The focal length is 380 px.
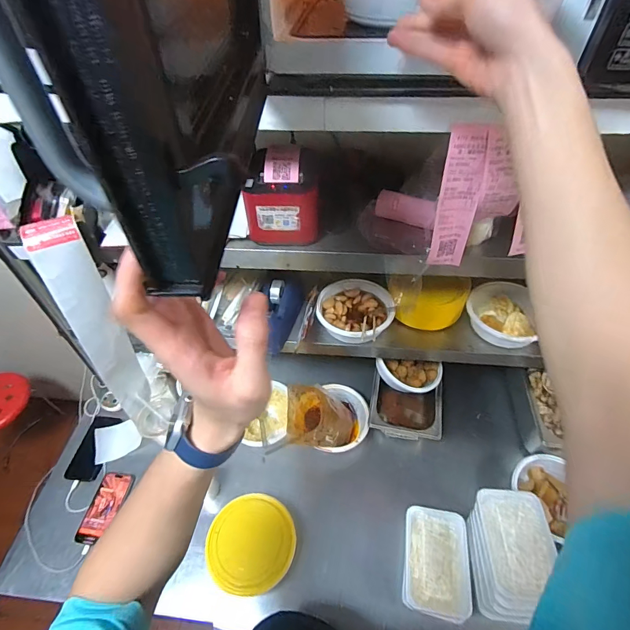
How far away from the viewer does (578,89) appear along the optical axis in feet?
0.84

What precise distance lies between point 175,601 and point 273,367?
52.9 centimetres

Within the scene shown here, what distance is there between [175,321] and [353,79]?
37.6cm

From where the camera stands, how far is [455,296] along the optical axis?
0.81 m

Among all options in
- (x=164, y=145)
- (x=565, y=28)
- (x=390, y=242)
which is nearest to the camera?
(x=164, y=145)

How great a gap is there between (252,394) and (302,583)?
74.2 cm

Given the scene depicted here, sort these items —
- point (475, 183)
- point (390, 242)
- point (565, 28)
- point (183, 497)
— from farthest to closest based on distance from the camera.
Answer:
point (390, 242) > point (475, 183) > point (565, 28) > point (183, 497)

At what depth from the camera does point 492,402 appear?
3.178 ft

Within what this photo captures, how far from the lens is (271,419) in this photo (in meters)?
0.94

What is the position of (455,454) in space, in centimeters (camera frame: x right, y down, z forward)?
(34.7, 34.4, 92.6)

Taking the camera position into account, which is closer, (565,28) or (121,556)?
(121,556)

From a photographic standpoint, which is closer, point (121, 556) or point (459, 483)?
point (121, 556)

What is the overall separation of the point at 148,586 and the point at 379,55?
0.59 m

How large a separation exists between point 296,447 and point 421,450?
1.004ft

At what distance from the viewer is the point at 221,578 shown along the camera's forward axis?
2.270 feet

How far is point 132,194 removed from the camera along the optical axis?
157 mm

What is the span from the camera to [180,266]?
0.19 meters

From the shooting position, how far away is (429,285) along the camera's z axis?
2.688 ft

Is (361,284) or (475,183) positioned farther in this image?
(361,284)

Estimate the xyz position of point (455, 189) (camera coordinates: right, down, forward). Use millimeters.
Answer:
(193, -172, 514)

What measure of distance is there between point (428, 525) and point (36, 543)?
2.658 ft

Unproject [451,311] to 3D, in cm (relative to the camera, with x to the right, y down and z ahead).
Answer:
(29.9, -0.7, 82.4)

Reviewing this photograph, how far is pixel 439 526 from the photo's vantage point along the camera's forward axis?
0.74m
